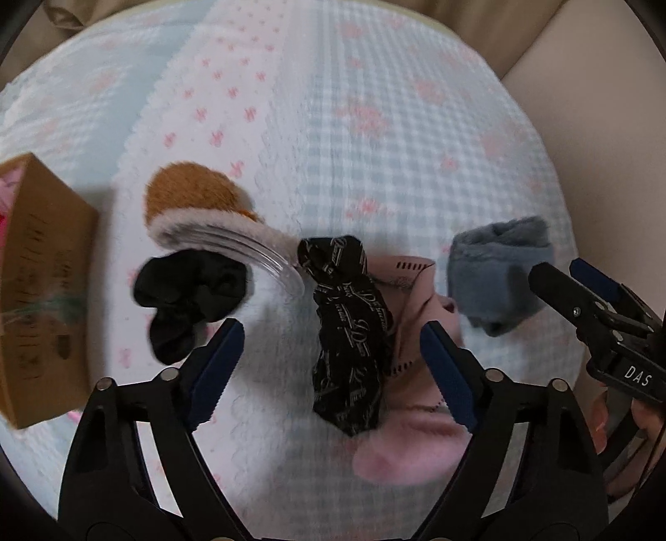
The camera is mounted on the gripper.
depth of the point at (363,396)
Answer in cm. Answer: 12.4 centimetres from the camera.
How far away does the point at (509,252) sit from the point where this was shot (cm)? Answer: Somewhere near 15.4 centimetres.
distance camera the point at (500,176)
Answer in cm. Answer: 26.2 centimetres.
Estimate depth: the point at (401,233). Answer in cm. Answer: 21.1 centimetres.
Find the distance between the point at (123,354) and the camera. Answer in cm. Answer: About 13.5 centimetres.
